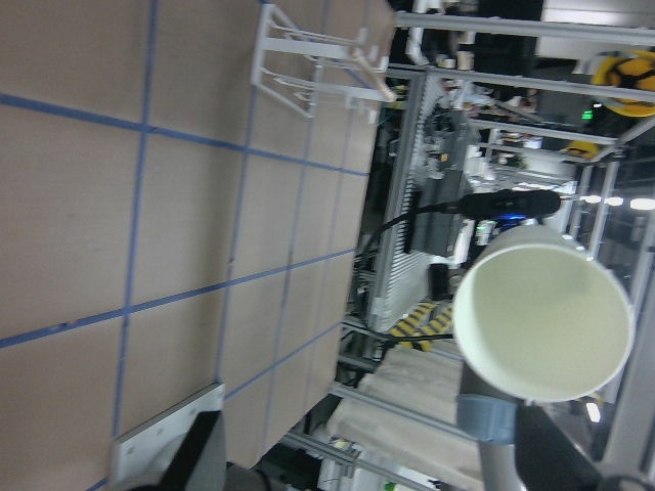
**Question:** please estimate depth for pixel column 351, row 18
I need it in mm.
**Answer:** Approximately 1158 mm.

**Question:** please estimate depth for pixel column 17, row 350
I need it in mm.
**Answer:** Approximately 566 mm.

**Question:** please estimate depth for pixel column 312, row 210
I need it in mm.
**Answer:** Approximately 1219 mm.

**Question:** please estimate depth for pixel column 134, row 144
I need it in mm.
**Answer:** Approximately 659 mm.

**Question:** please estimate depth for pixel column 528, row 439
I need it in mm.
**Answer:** Approximately 136 mm.

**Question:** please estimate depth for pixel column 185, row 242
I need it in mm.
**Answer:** Approximately 804 mm.

